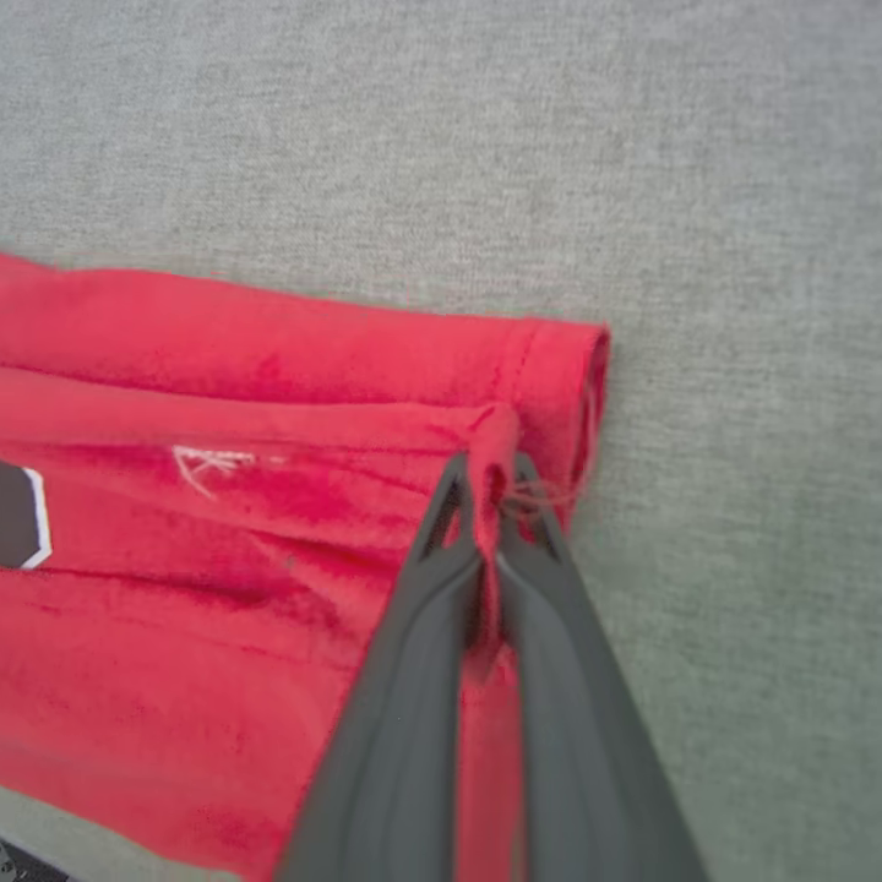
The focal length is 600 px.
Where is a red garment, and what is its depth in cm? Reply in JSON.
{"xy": [172, 442], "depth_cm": 14.7}
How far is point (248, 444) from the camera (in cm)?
14.2
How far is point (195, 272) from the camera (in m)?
0.160
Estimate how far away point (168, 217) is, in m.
0.166
